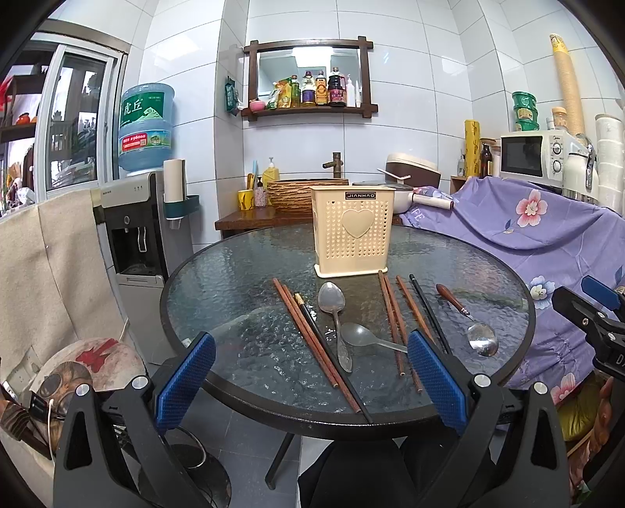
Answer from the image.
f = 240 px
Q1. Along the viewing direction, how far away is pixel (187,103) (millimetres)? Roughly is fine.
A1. 821

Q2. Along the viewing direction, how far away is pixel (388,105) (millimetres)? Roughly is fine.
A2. 1140

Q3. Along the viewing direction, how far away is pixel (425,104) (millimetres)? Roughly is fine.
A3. 1110

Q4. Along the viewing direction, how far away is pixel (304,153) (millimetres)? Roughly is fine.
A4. 1276

